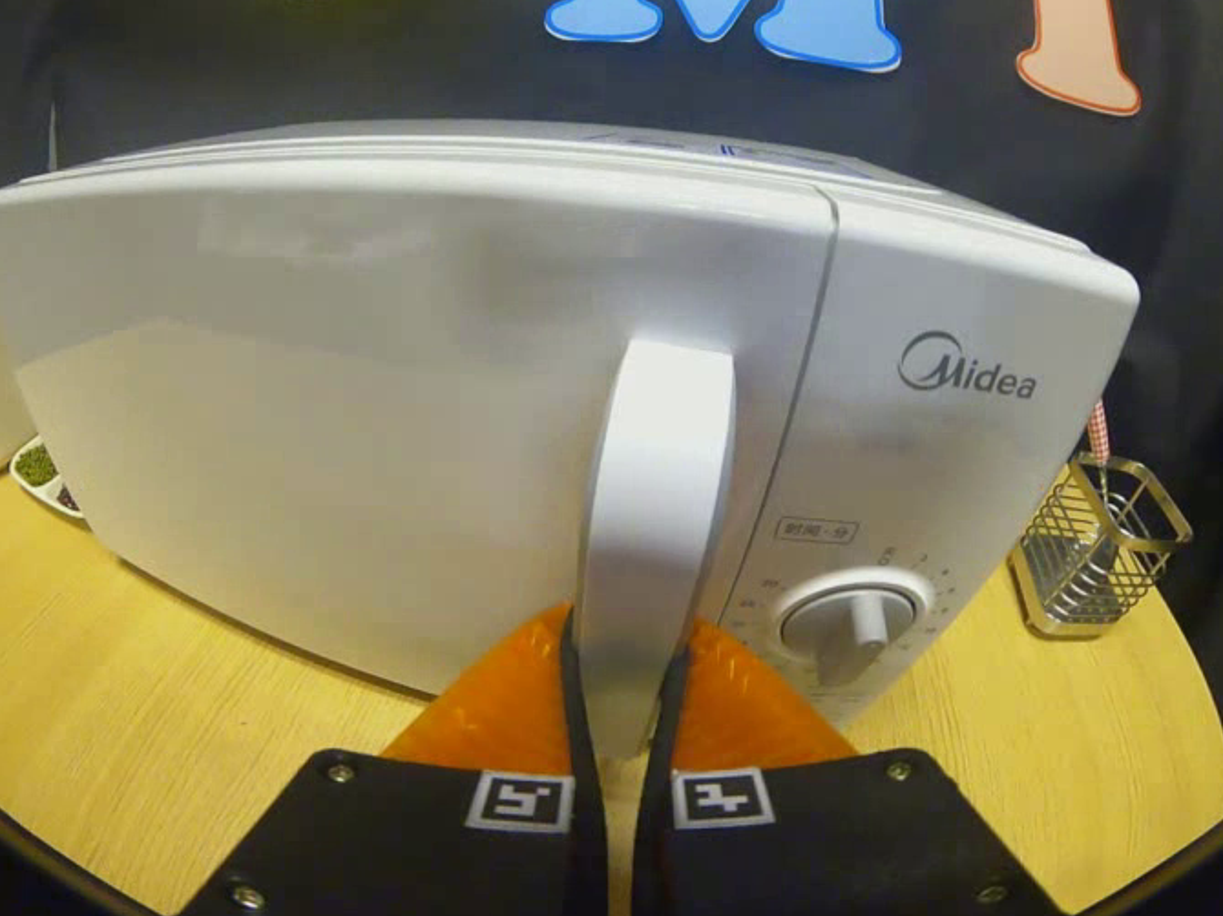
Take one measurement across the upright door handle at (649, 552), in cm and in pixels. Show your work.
Actual span ≈ 2.0 cm
Edges: (587, 539), (705, 564)
Span in pixels = √((705 - 587)² + (564 - 539)²) = 121 px
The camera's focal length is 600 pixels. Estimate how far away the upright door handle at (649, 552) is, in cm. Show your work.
Depth = focal length × actual span / span in pixels = 600 × 2.0 / 121 = 9.9 cm
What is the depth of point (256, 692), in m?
0.200
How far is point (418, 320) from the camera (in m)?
0.112
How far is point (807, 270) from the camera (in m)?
0.097
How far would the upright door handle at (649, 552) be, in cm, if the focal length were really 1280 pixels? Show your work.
Depth = focal length × actual span / span in pixels = 1280 × 2.0 / 121 = 21.2 cm
